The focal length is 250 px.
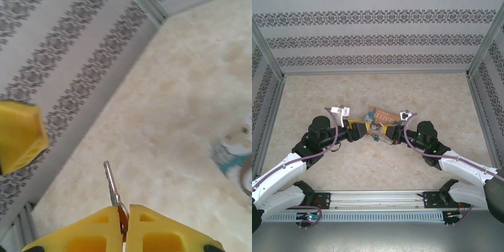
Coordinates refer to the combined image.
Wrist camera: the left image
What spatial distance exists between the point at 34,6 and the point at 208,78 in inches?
19.99

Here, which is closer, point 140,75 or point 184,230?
point 184,230

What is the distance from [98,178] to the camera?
1.689ft

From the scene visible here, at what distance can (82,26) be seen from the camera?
723mm

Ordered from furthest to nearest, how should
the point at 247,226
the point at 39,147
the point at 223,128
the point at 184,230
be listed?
the point at 223,128
the point at 247,226
the point at 39,147
the point at 184,230

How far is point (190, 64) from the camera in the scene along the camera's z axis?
51.6 centimetres

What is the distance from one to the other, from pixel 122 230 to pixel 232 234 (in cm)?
23.6

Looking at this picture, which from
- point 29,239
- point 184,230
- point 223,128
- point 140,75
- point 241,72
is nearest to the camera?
point 184,230

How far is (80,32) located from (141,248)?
2.438ft

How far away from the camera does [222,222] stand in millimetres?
275

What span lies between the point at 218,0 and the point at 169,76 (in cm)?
23.8

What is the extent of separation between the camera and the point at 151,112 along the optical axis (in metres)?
0.52

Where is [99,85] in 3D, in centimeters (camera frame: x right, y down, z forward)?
(-8.5, -12.8, 77.4)

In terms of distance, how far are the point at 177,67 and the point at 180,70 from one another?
0.063ft

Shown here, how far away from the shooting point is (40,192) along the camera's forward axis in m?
0.73

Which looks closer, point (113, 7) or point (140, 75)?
point (140, 75)

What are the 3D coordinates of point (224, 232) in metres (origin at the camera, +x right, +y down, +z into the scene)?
(0.107, 0.116, 0.268)

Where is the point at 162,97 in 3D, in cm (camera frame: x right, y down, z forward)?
(7.7, -6.0, 52.1)

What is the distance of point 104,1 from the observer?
2.447 ft

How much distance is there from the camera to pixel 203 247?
6.3 centimetres

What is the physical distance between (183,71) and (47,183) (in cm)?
50.9

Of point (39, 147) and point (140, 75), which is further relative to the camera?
point (140, 75)

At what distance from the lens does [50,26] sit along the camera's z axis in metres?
0.68
